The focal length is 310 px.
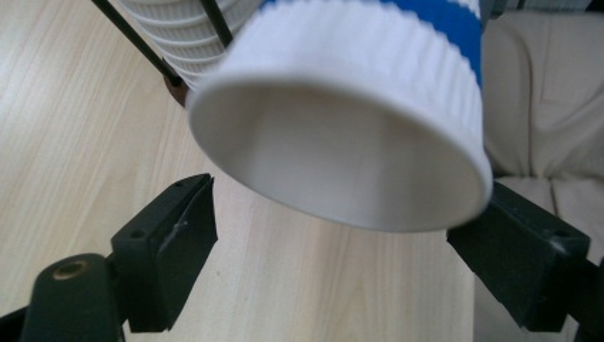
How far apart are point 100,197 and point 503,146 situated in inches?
15.26

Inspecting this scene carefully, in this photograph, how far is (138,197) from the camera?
0.719 feet

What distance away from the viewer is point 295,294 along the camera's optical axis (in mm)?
196

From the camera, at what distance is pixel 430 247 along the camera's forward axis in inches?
7.80

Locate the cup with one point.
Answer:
(356, 107)

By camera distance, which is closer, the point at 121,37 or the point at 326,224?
the point at 326,224

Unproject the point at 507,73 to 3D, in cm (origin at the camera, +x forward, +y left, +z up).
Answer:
(32.1, -21.5, 10.2)

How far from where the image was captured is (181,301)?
7.6cm

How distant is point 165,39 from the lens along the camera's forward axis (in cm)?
16.2

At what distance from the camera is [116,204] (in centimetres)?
21.9

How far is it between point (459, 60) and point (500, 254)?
0.156ft

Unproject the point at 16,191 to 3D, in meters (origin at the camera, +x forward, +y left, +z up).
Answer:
(0.225, 0.210, -0.015)

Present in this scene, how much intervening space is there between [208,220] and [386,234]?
0.462 ft

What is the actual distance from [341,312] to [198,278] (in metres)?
0.094

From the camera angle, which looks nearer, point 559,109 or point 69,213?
point 69,213

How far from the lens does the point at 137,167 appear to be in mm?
225

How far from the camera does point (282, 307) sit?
195 mm

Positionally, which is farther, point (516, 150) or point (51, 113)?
point (516, 150)
